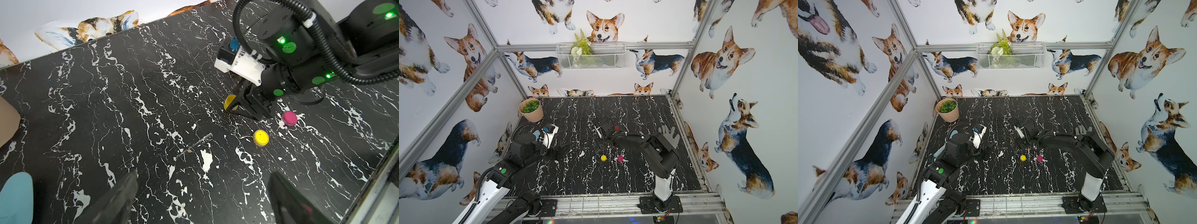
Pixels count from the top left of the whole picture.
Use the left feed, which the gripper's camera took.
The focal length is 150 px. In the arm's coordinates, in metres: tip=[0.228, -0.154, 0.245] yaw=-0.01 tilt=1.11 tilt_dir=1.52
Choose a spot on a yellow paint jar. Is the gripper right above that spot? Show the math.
Yellow paint jar: at (260, 137)
Where the gripper would land: (194, 203)
Offset right in the picture: about 0.147 m
Offset up in the picture: about 0.114 m
Picture right, in the arm's axes = (cos(yaw), sin(yaw)) = (cos(-0.01), sin(-0.01)) = (1.000, -0.010)
Picture up, in the arm's axes = (-sin(yaw), cos(yaw)) = (0.010, 1.000)
Move = offset right * picture right + offset up * picture up = 0.147 * (1.000, -0.010) + 0.114 * (0.010, 1.000) = (0.148, 0.113) m
Goal = tip + move = (0.228, -0.154) + (0.148, 0.113) = (0.376, -0.041) m
Distance to move = sqrt(0.148^2 + 0.113^2) = 0.186 m
Lined up (within 0.02 m)? 0.186 >= 0.02, so no
